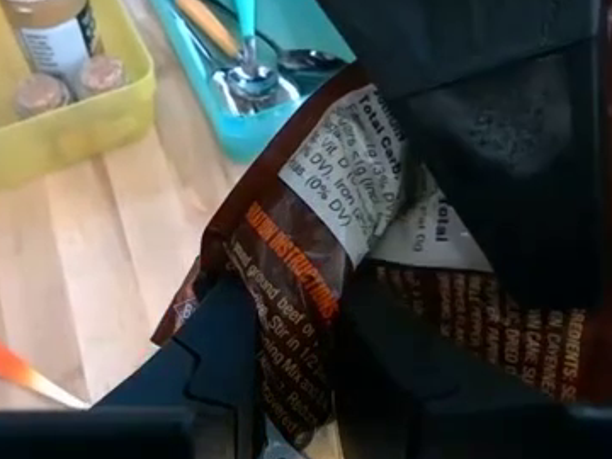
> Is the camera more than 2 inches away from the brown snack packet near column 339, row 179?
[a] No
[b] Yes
b
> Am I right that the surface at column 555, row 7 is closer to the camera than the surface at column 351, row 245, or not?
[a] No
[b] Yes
b
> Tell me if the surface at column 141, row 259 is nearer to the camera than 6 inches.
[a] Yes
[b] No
b
